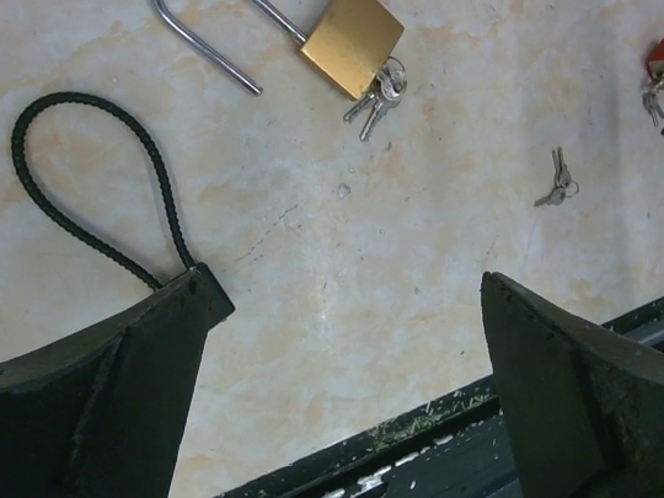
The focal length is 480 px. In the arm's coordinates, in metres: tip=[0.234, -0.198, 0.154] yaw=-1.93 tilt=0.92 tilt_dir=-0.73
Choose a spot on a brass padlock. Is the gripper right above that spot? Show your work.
Brass padlock: at (354, 36)
Where the gripper would land: (244, 251)
Offset right in the image ≈ 0.059 m
Offset up in the image ≈ 0.124 m
Image right, in the arm's axes = (cos(yaw), sin(yaw)) = (cos(-1.93), sin(-1.93)) = (-0.352, -0.936)
Image up, in the arm's axes = (-sin(yaw), cos(yaw)) = (0.936, -0.352)
Move = offset right × image right + offset up × image up = 0.059 × (-0.352, -0.936) + 0.124 × (0.936, -0.352) = (0.095, -0.099) m
New position = tip + move = (0.234, -0.198) + (0.095, -0.099) = (0.329, -0.297) m
Length of the move = √(0.095² + (-0.099)²) = 0.137 m
Lined up (within 0.02 m)? 0.137 ≥ 0.02, so no
